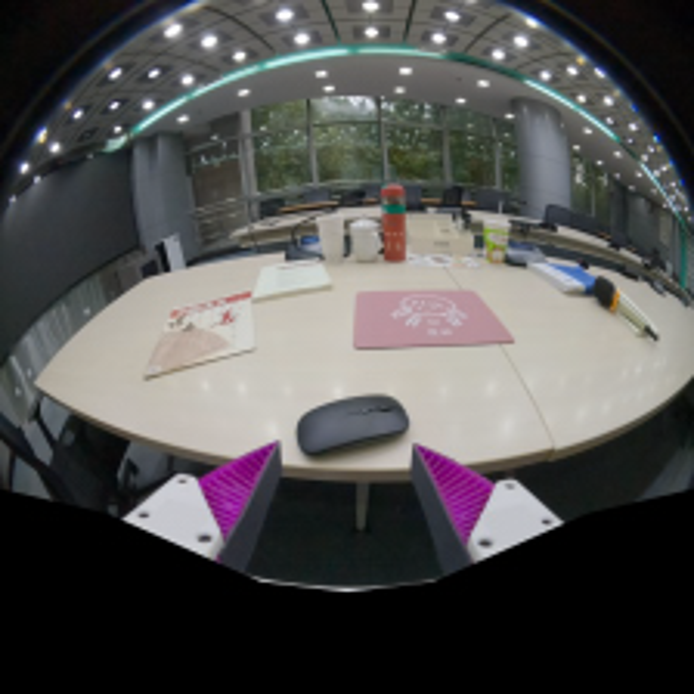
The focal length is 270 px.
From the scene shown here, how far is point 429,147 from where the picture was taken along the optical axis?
417.7cm

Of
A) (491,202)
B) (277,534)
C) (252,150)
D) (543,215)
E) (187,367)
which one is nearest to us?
(187,367)

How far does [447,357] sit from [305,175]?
549.3cm

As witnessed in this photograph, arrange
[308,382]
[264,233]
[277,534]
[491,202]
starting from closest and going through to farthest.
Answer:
[308,382] → [277,534] → [264,233] → [491,202]

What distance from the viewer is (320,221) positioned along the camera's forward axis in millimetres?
696

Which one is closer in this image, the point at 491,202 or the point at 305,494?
the point at 305,494

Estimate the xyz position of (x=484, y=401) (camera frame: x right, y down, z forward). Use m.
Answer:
(0.159, 0.064, 0.281)

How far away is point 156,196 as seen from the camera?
319.6 cm

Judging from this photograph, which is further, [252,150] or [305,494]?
[252,150]

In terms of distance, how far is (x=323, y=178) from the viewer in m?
4.602

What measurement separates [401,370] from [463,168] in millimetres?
5976

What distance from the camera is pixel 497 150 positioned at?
396.6cm

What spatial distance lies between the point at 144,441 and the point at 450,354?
442 millimetres

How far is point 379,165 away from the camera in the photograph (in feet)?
14.655

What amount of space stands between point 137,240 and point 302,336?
5.024 m

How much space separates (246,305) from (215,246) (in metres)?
5.602

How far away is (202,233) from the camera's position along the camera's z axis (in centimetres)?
489.3

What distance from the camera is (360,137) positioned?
4134mm

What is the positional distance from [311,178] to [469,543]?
5711mm

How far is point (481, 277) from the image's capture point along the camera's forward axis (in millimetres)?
618

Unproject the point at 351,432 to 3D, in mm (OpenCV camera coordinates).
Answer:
(4, 80, 243)

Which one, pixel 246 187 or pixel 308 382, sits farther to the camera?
pixel 246 187

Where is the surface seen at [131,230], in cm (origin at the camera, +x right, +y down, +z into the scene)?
(-369.7, -197.5, 314.4)
